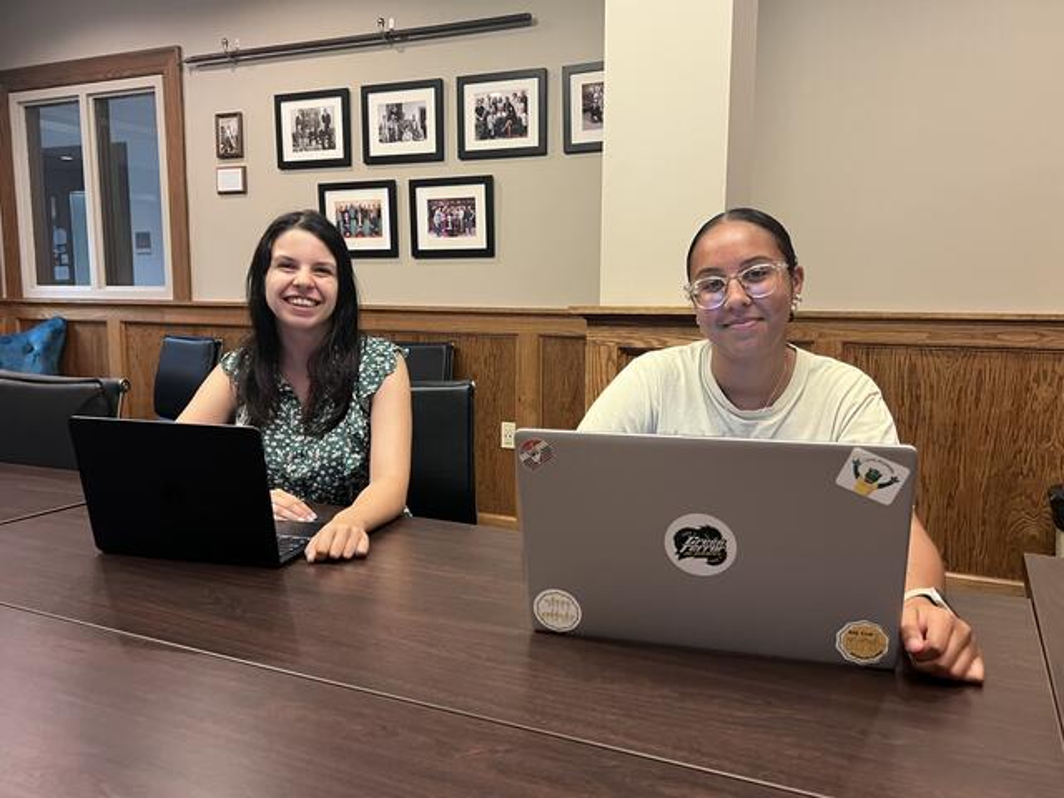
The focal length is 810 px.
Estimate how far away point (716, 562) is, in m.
0.808
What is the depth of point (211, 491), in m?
1.111
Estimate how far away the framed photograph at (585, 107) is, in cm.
308.4
